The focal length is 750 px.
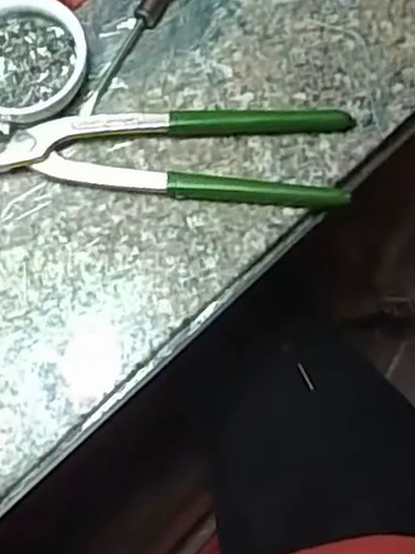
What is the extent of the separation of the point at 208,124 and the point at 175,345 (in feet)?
0.41

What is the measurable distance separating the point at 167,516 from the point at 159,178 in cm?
71.0

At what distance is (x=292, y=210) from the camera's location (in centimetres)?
41.5

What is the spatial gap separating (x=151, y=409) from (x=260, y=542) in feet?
1.68

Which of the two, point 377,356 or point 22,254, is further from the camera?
point 377,356

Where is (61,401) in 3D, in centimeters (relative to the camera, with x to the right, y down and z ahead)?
(-7.6, 6.5, 38.7)

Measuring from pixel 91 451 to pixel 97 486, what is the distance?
4.8cm

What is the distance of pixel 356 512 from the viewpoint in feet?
1.68

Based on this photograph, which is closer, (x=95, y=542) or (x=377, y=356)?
(x=95, y=542)

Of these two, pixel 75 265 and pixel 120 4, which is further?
pixel 120 4

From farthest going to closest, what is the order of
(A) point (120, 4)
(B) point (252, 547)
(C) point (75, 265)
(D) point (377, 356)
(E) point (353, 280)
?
1. (D) point (377, 356)
2. (E) point (353, 280)
3. (B) point (252, 547)
4. (A) point (120, 4)
5. (C) point (75, 265)

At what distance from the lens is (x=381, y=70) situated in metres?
0.44

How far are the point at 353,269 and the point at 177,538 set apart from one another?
0.43m

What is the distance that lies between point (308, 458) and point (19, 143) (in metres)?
0.29

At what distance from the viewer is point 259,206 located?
16.33 inches

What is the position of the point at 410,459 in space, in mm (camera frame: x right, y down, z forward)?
(137, 124, 518)

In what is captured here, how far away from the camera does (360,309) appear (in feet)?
3.25

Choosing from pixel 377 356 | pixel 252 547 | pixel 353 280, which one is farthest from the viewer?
pixel 377 356

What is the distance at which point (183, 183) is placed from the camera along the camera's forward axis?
0.41 metres

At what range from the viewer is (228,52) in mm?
440

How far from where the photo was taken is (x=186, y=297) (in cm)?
40.1

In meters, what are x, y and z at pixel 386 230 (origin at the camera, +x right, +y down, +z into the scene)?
(0.222, -0.058, 0.950)

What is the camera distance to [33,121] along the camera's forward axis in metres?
0.41
